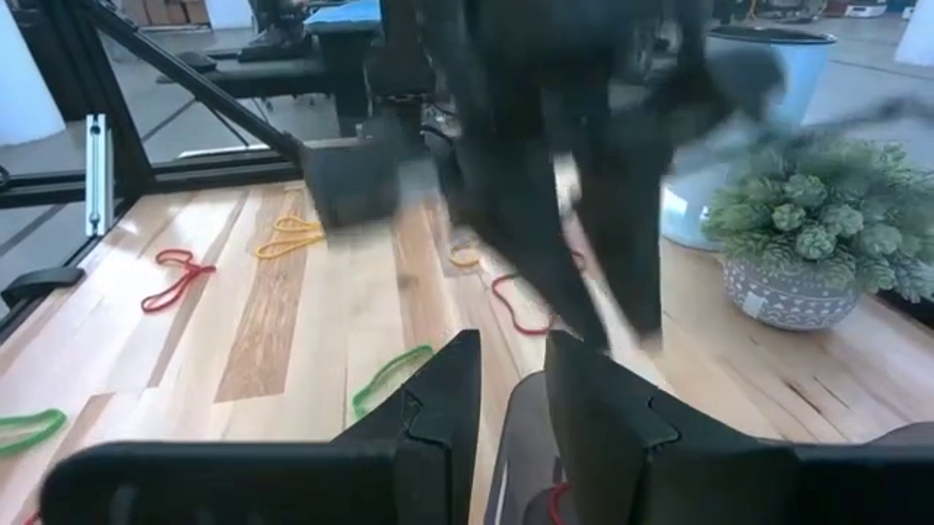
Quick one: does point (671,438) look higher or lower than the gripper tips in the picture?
lower
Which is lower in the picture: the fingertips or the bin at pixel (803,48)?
the fingertips
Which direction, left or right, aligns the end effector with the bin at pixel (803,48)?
right
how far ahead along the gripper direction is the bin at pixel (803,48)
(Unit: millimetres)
306 millimetres
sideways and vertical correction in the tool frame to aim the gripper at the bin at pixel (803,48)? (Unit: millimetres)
249 millimetres to the right, 85 millimetres up
